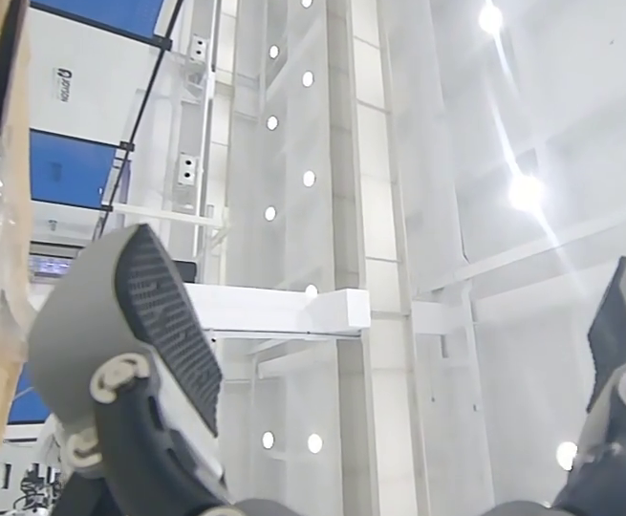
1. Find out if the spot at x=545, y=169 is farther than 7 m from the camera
No
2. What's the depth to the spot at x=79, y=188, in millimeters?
4350
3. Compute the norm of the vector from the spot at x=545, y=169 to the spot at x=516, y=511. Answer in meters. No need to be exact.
4.66
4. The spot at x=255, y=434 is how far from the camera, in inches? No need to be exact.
267
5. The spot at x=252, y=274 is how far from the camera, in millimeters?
6919
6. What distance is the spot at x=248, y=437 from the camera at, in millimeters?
6779
